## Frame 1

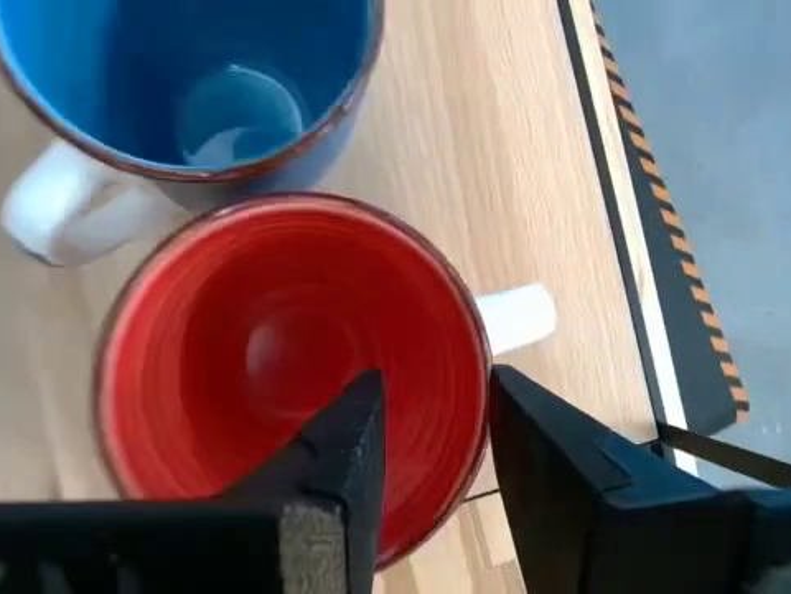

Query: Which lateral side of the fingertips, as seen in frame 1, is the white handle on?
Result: left
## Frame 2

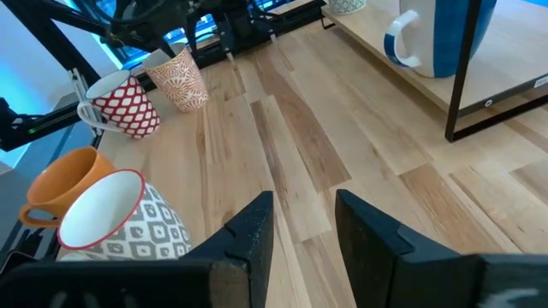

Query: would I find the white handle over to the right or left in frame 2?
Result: right
